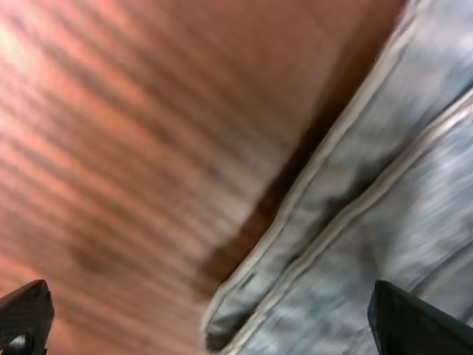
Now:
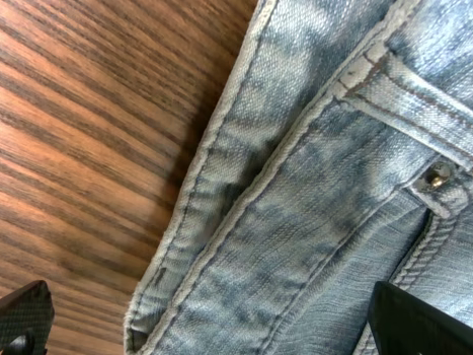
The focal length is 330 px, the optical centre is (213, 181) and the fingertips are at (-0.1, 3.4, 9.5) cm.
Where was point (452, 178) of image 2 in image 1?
out of view
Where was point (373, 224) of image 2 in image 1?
out of view
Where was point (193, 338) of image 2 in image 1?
[278, 343]
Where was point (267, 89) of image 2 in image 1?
[397, 104]
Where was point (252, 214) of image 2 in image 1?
[357, 226]
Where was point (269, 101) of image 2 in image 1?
[396, 116]
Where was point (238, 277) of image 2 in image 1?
[328, 288]
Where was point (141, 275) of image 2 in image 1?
[226, 276]
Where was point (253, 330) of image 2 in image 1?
[335, 342]
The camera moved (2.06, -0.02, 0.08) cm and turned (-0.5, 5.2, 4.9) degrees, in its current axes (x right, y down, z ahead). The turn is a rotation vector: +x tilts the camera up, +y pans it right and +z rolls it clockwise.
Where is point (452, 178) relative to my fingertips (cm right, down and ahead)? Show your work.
Match in image 1: out of view, so can't triangulate
Depth by eye ≈ 9.9 cm
Right of the camera = (x - centre x) · depth / focal length = (452 - 213) · 9.9 / 330 = 7.2 cm
Down from the camera = (y - centre y) · depth / focal length = (178 - 181) · 9.9 / 330 = -0.1 cm
Offset = (right, down, depth) - fingertips = (7.2, -0.1, 9.9) - (-0.1, 3.4, 9.5) = (7.3, -3.5, 0.4) cm
Between the fingers? no
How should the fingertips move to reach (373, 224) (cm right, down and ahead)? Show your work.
Match in image 1: out of view, so can't triangulate
Depth by eye ≈ 10.7 cm
Right of the camera = (x - centre x) · depth / focal length = (373 - 213) · 10.7 / 330 = 5.2 cm
Down from the camera = (y - centre y) · depth / focal length = (224 - 181) · 10.7 / 330 = 1.4 cm
Offset = (right, down, depth) - fingertips = (5.2, 1.4, 10.7) - (-0.1, 3.4, 9.5) = (5.3, -2.0, 1.2) cm
Between the fingers? no
